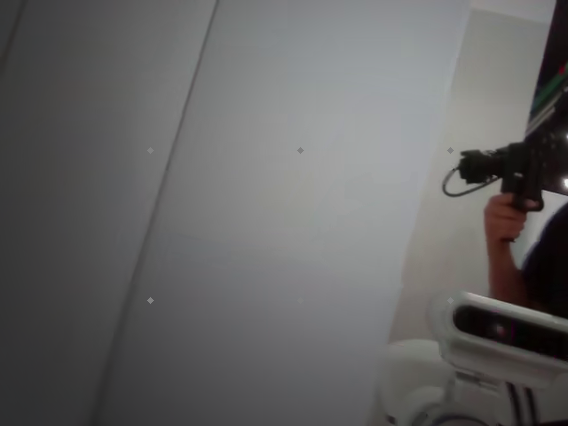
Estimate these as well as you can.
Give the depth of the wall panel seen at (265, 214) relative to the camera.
About 80.2 cm
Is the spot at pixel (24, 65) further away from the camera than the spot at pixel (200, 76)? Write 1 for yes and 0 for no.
0
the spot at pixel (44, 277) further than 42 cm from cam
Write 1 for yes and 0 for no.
1
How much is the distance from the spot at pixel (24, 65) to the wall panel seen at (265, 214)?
About 40.4 cm
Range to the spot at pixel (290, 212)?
About 79.9 cm
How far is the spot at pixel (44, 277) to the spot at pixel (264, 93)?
About 41.4 cm
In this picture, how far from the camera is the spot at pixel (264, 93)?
About 82.2 cm
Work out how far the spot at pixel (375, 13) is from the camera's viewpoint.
About 81.6 cm
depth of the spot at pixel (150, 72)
About 69.9 cm
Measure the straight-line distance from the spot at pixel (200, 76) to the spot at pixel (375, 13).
About 28.1 cm
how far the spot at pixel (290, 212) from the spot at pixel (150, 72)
About 27.5 cm
